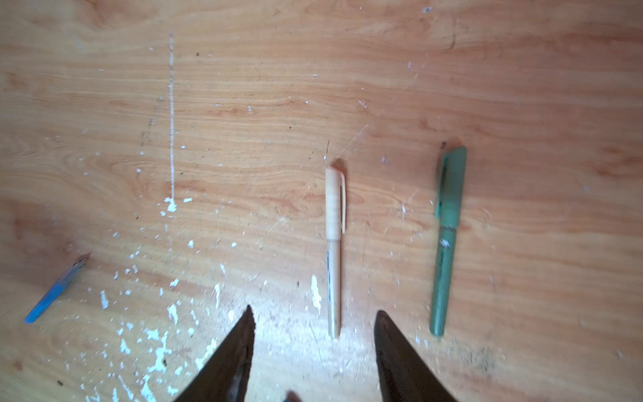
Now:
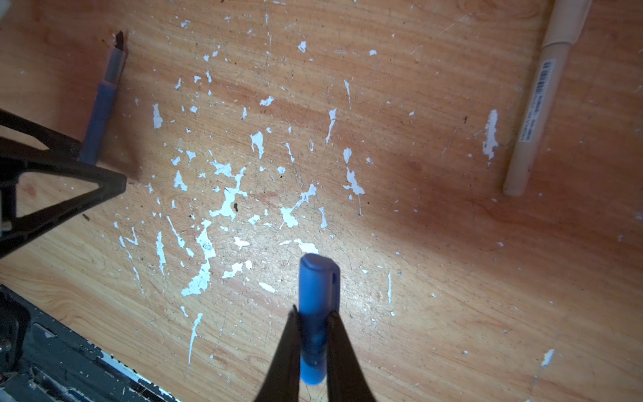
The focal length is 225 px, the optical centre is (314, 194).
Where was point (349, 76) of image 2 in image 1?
[222, 261]
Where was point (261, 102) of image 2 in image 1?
[171, 283]
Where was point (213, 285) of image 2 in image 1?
out of view
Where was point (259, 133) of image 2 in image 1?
[173, 305]
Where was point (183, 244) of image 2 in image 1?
[132, 396]
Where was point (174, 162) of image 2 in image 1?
[119, 332]
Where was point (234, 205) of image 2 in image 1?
[164, 361]
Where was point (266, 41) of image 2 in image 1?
[167, 242]
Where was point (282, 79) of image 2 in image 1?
[181, 266]
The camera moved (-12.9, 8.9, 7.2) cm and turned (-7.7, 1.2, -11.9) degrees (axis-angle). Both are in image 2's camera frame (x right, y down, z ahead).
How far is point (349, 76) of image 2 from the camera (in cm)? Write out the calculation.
Match in image 1: (222, 261)
Lens distortion: small, but non-square pixels can throw off triangulation
Depth ≈ 15.8 cm
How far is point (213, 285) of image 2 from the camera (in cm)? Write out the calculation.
Match in image 1: out of view, so can't triangulate
Depth ≈ 19.5 cm
